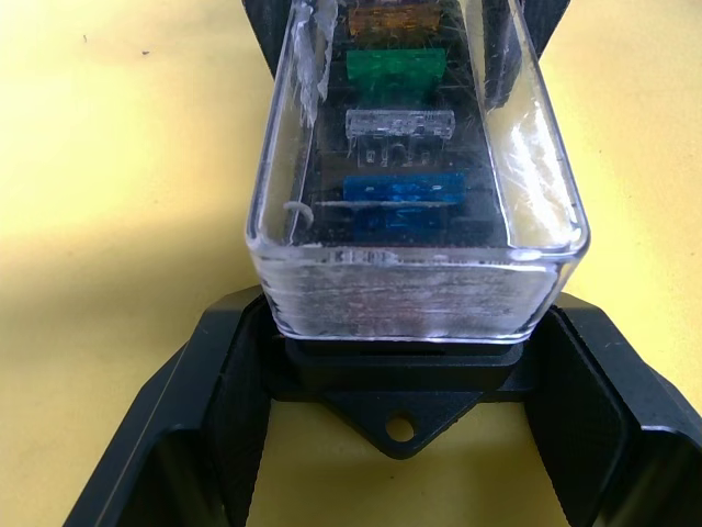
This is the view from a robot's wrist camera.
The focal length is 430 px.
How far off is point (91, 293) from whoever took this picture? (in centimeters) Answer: 10.4 centimetres
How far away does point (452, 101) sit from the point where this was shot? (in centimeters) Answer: 8.0 centimetres
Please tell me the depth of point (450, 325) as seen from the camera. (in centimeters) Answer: 6.5 centimetres
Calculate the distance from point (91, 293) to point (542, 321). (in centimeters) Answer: 10.1 centimetres
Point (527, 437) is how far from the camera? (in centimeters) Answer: 8.4 centimetres
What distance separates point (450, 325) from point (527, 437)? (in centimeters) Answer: 3.7 centimetres
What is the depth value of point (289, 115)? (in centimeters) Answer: 7.3 centimetres
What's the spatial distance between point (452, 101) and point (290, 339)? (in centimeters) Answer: 5.2 centimetres
